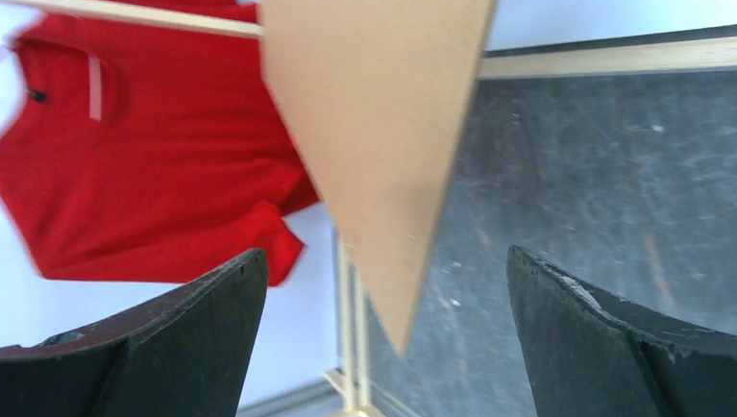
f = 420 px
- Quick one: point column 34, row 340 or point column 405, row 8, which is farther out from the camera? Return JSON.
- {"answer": "point column 34, row 340"}
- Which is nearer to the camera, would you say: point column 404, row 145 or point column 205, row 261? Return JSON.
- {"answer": "point column 404, row 145"}
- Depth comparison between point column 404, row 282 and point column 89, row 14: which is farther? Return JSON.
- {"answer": "point column 89, row 14"}
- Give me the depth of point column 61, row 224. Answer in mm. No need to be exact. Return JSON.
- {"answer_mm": 394}
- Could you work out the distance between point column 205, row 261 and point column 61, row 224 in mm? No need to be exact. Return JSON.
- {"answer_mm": 129}
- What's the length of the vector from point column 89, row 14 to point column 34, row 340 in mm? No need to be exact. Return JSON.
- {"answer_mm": 429}
